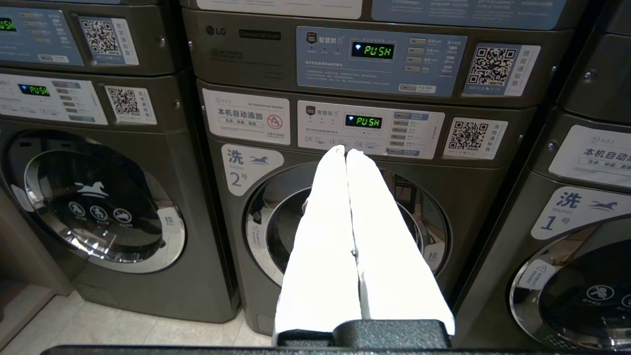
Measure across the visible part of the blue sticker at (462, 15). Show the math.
Real span: about 28.2 cm
Endpoints: (372, 15), (560, 15)
Span in pixels = 560 - 372 = 188 px
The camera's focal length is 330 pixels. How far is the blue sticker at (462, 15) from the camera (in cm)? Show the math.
Depth = focal length * real span / span in pixels = 330 * 28.2 / 188 = 49.5 cm
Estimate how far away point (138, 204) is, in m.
0.909
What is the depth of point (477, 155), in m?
0.648
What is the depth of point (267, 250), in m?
0.904
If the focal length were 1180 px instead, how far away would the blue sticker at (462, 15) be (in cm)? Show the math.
Depth = focal length * real span / span in pixels = 1180 * 28.2 / 188 = 177.0 cm
